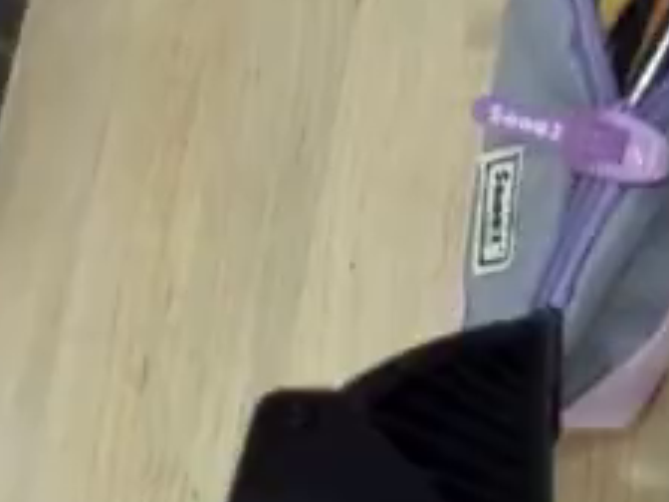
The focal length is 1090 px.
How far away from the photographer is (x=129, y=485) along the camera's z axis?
0.421 m

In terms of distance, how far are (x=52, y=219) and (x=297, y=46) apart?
0.382 feet

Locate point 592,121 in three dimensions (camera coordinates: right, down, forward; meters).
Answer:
(0.069, -0.035, 0.288)

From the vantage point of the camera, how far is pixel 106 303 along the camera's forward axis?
0.439 metres

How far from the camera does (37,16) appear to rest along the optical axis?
0.476m

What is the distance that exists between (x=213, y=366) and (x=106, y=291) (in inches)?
2.10

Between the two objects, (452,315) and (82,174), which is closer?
(452,315)

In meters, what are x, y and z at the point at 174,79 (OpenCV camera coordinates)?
(-0.060, -0.067, 0.449)

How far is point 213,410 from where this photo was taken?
0.416 meters

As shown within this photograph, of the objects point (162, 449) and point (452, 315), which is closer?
point (452, 315)

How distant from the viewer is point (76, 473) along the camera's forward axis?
429mm

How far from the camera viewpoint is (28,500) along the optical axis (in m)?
0.433

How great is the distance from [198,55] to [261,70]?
27 millimetres

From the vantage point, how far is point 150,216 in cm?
44.0

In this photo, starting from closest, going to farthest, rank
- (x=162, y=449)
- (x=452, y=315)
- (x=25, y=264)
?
(x=452, y=315) < (x=162, y=449) < (x=25, y=264)

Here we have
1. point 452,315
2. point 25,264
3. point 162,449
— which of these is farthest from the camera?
point 25,264

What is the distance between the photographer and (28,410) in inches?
17.34

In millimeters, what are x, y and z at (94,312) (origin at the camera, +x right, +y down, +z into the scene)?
(-88, 24, 440)

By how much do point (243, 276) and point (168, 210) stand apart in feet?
0.135

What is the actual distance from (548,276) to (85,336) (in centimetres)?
20.5

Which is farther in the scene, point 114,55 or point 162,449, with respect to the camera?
point 114,55

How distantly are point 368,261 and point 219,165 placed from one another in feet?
0.235

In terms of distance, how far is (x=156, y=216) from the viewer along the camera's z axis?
440mm
